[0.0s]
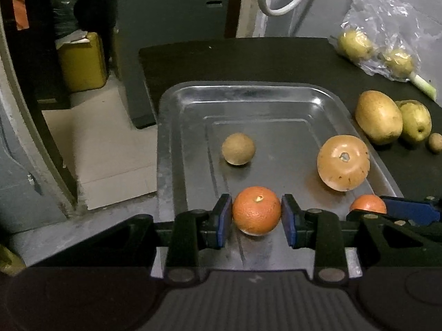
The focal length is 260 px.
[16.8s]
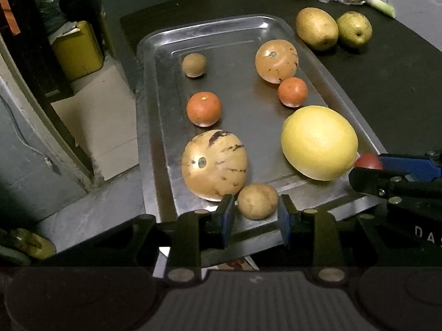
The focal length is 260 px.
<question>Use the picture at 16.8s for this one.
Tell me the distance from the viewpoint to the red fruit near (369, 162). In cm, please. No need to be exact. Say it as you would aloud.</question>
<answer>eighteen centimetres</answer>
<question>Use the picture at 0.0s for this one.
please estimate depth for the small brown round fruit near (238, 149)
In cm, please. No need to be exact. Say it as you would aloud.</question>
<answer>twenty-one centimetres</answer>
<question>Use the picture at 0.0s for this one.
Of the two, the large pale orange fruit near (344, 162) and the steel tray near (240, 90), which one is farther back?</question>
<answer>the steel tray</answer>
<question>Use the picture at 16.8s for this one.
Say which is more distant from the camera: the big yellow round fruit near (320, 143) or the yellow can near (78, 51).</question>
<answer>the yellow can</answer>
